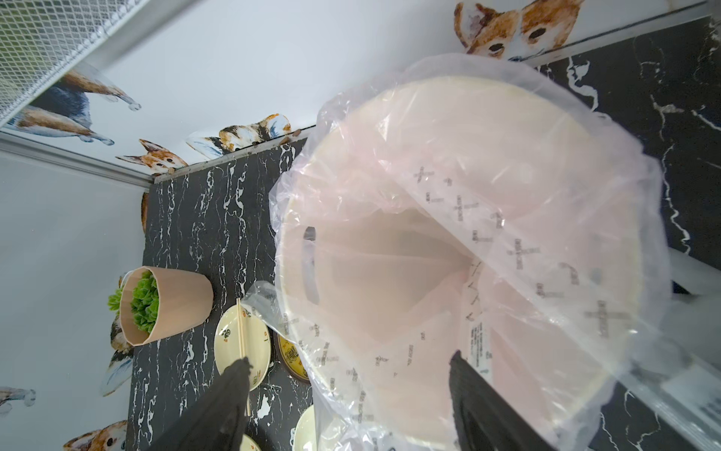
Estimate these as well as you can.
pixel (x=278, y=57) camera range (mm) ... 381
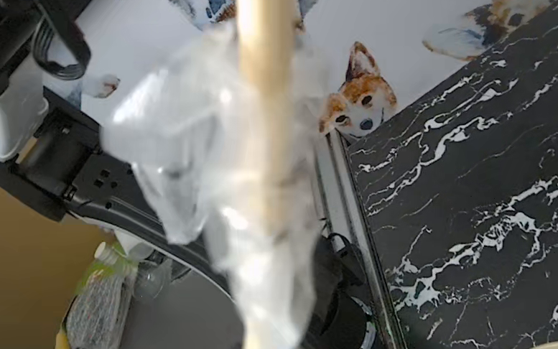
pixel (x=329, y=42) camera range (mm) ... 660
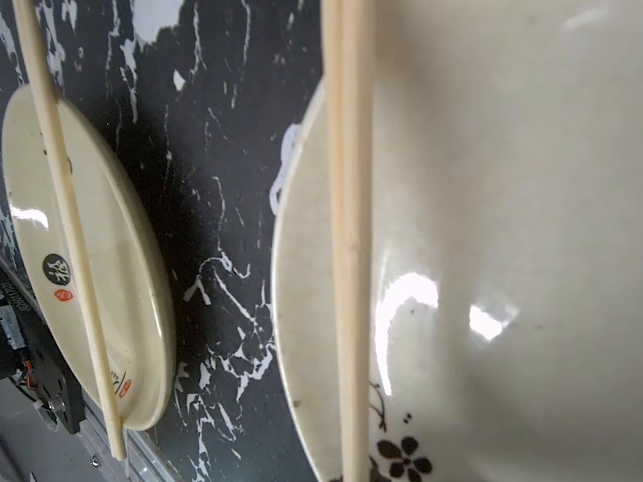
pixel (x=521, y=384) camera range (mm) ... 73
